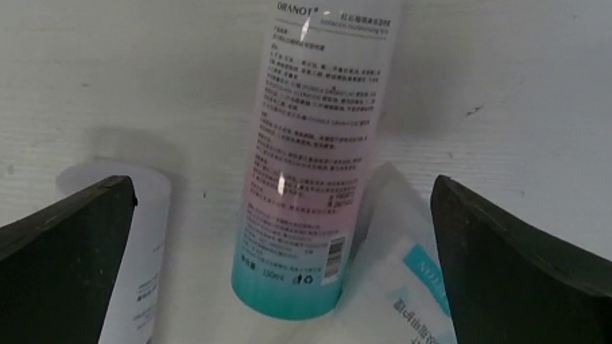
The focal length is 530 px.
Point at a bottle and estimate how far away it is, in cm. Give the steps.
Location: (317, 123)
Edges: (259, 78), (382, 103)
Apparent span = √((382 - 259)² + (103 - 78)²) = 126 px
Physical span ≈ 4.2 cm
Distance = focal length · physical span / apparent span = 530 · 4.2 / 126 = 17.7 cm
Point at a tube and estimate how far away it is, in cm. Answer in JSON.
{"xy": [121, 339], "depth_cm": 21.5}
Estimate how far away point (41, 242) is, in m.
0.10
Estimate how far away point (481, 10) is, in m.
0.20
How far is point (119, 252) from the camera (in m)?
0.14
